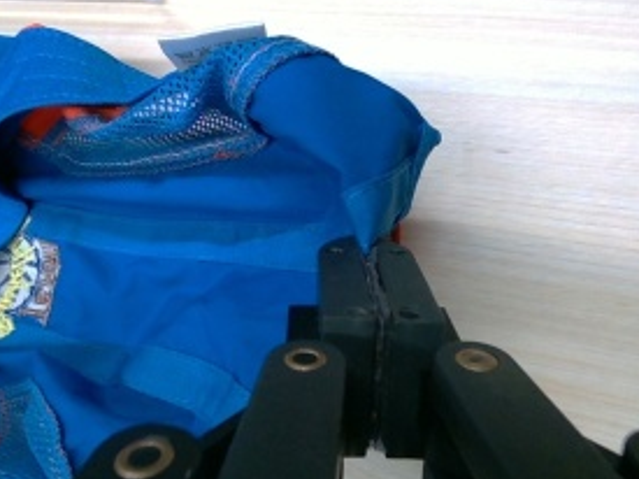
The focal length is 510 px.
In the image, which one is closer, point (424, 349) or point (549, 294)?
point (424, 349)

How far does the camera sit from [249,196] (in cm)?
16.5

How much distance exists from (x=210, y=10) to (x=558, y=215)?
14.4 centimetres

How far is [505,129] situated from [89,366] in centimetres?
15.7

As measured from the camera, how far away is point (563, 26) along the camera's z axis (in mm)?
155

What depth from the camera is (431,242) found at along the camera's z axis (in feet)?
0.504

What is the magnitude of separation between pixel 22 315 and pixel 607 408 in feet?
0.627

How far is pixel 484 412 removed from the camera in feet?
0.198

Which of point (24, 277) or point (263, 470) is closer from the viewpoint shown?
point (263, 470)

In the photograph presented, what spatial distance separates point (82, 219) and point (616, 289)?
17.5 centimetres

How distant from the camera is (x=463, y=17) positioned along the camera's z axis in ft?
0.540

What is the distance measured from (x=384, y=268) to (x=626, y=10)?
12.2 cm

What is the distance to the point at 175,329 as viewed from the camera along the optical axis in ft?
0.554

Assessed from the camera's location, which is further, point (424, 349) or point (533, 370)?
point (533, 370)

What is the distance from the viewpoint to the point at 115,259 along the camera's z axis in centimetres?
17.8

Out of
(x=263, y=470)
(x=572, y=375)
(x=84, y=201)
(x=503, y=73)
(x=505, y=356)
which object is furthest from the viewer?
(x=84, y=201)

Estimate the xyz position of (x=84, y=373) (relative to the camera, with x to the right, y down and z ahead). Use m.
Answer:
(-0.081, 0.046, 0.172)

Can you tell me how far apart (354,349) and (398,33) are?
12.6 centimetres

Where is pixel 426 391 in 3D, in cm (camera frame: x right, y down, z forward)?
(1.7, 2.4, 7.9)

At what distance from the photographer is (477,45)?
161 millimetres

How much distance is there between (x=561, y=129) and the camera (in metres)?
0.150

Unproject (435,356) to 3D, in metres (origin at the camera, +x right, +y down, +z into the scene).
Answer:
(0.017, 0.017, 0.073)

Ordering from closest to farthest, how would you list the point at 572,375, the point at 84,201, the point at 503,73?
the point at 572,375 < the point at 503,73 < the point at 84,201
